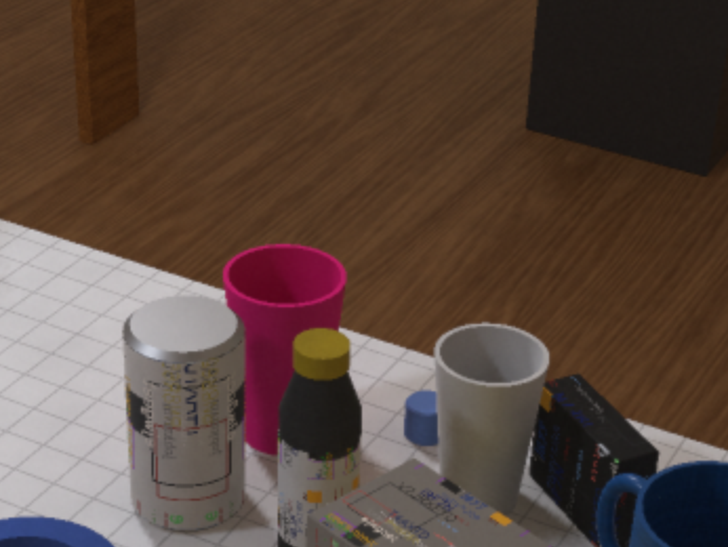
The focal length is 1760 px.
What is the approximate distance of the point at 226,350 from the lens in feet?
3.120

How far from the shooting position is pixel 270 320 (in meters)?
1.010

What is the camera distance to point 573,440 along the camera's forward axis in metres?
1.002

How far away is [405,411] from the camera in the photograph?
1084 mm

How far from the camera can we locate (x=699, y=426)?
2675 mm

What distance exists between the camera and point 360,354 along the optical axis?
1.170 m

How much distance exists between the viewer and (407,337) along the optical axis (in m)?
2.862

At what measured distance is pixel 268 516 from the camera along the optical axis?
1018 millimetres

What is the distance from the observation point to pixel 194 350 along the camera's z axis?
0.944m

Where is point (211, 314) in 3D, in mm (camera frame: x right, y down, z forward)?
(-84, 23, 976)
